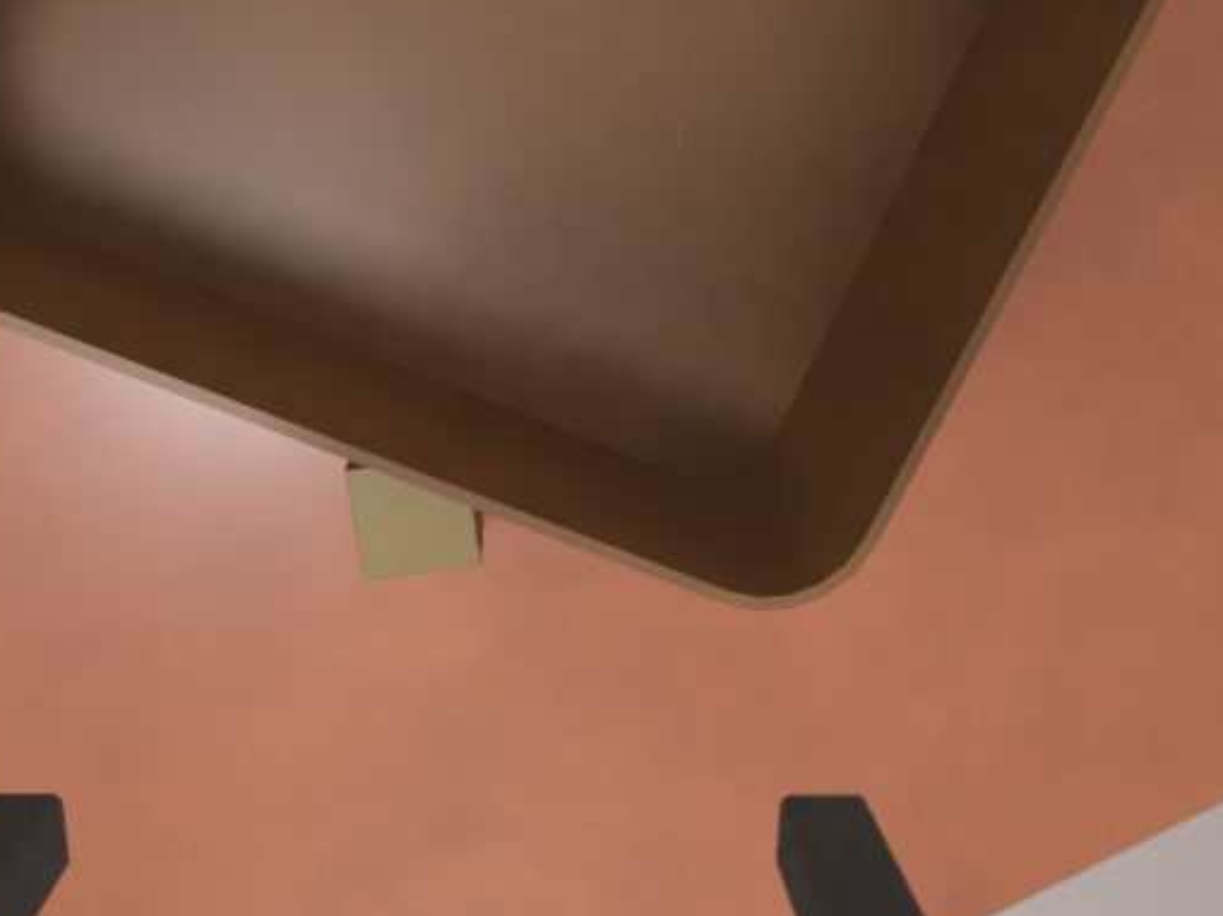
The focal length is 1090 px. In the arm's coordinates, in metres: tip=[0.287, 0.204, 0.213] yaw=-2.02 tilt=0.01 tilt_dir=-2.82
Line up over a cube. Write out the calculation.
Cube: pixel (409, 527)
Spot straight below the gripper: (462, 485)
Gap right in the picture ≈ -0.012 m
Gap up in the picture ≈ -0.009 m
Picture right, in the arm's axes = (cos(yaw), sin(yaw)) = (cos(-2.02), sin(-2.02)) = (-0.434, -0.901)
Picture up, in the arm's axes = (-sin(yaw), cos(yaw)) = (0.901, -0.434)
Move = gap right × picture right + gap up × picture up = -0.012 × (-0.434, -0.901) + (-0.009) × (0.901, -0.434) = (-0.003, 0.015) m
Goal = tip + move = (0.287, 0.204) + (-0.003, 0.015) = (0.284, 0.219) m
Distance to move = √((-0.003)² + 0.015²) = 0.015 m
Lined up to begin with (within 0.02 m)? 0.015 < 0.02, so yes
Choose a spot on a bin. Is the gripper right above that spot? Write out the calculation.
Bin: pixel (491, 92)
Spot straight below the gripper: (462, 485)
Gap right in the picture ≈ 0.006 m
Gap up in the picture ≈ 0.082 m
Picture right, in the arm's axes = (cos(yaw), sin(yaw)) = (cos(-2.02), sin(-2.02)) = (-0.434, -0.901)
Picture up, in the arm's axes = (-sin(yaw), cos(yaw)) = (0.901, -0.434)
Move = gap right × picture right + gap up × picture up = 0.006 × (-0.434, -0.901) + 0.082 × (0.901, -0.434) = (0.071, -0.041) m
Goal = tip + move = (0.287, 0.204) + (0.071, -0.041) = (0.358, 0.163) m
Distance to move = √(0.071² + (-0.041)²) = 0.082 m
Lined up (within 0.02 m)? 0.082 ≥ 0.02, so no
